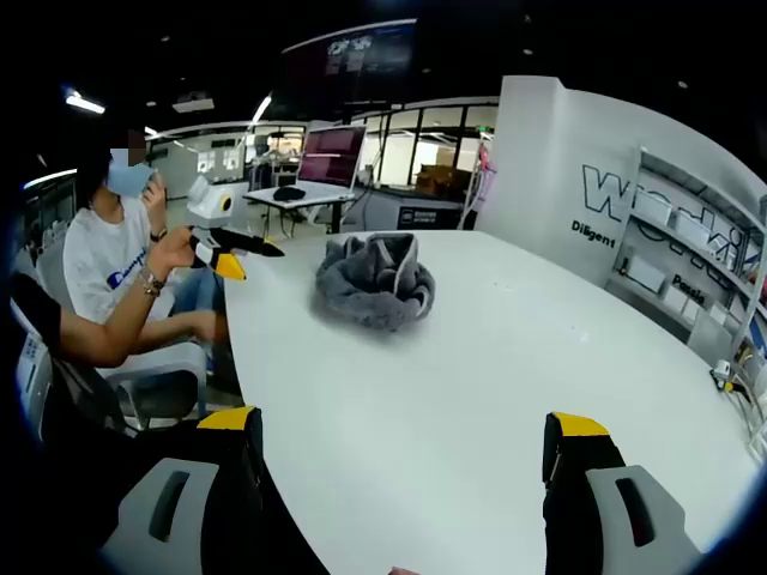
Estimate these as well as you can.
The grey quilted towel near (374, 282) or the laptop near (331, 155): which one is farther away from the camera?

The laptop.

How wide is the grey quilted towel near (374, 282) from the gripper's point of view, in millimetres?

Roughly 188 millimetres.

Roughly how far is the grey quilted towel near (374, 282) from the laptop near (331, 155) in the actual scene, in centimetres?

Roughly 63.3 centimetres.

